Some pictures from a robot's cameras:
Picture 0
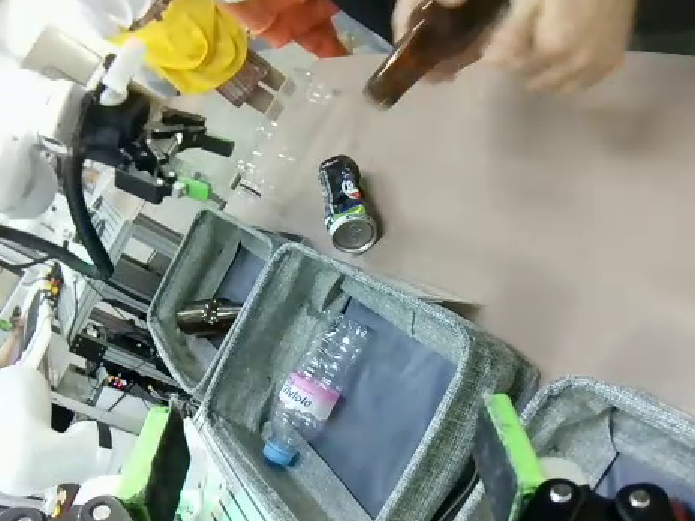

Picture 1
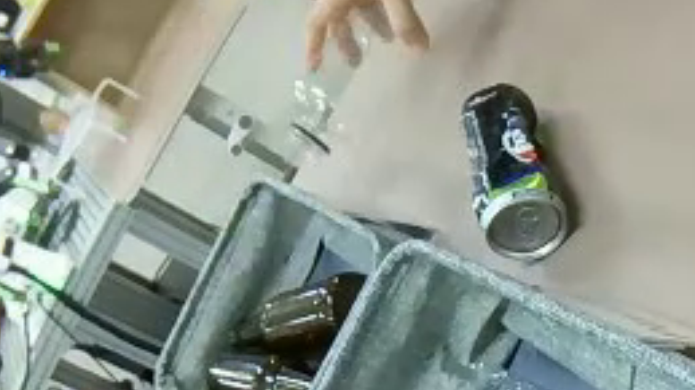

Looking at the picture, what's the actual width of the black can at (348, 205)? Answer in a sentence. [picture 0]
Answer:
A grasp on the black can at (348, 205) requires a jaw opening of about 0.053 m.
